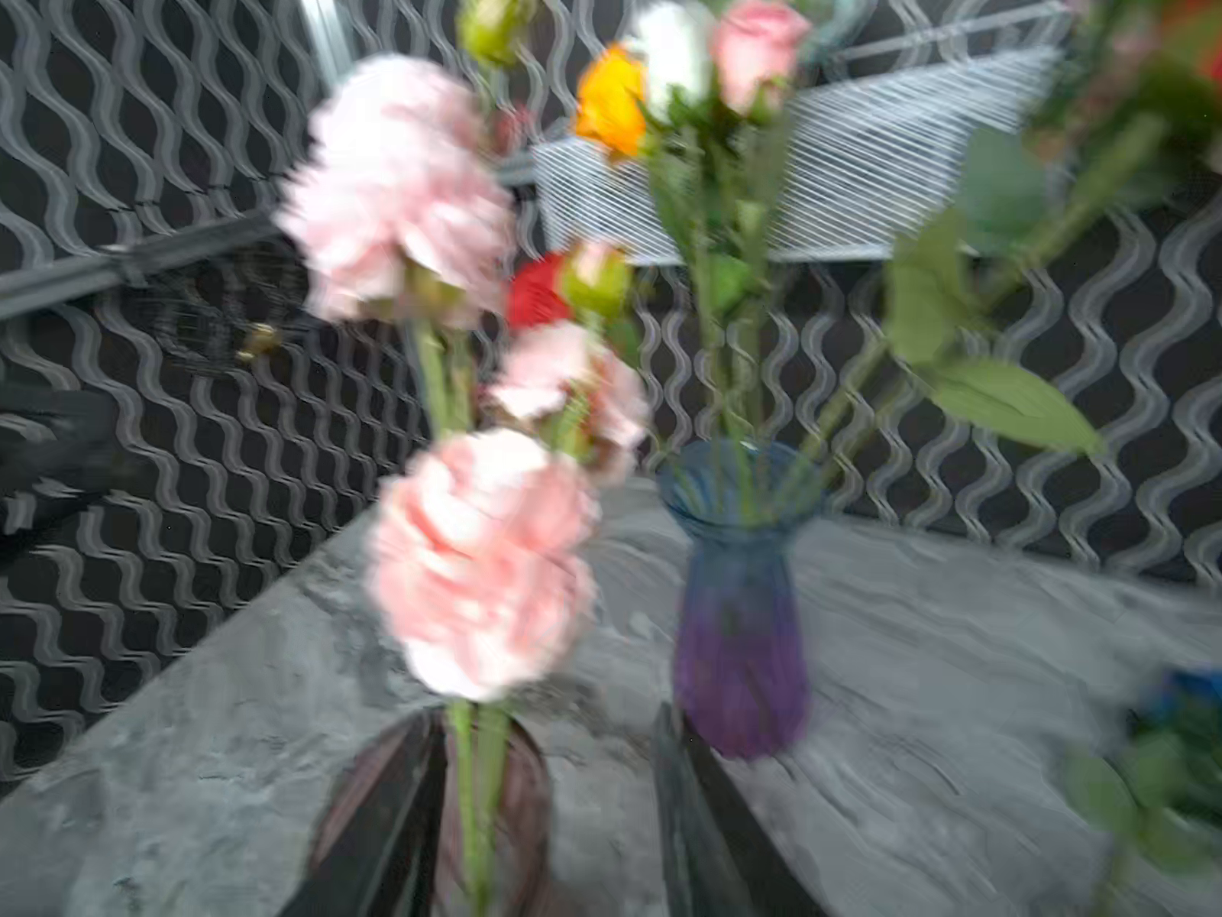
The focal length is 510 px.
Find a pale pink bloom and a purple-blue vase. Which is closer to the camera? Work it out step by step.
Pale pink bloom: pixel (481, 587), depth ≈ 14.5 cm
Purple-blue vase: pixel (741, 682), depth ≈ 38.3 cm
Compare the depths: 14.5 < 38.3
Closer: pale pink bloom
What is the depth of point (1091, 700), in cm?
39.9
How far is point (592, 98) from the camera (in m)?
0.356
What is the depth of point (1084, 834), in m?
0.334
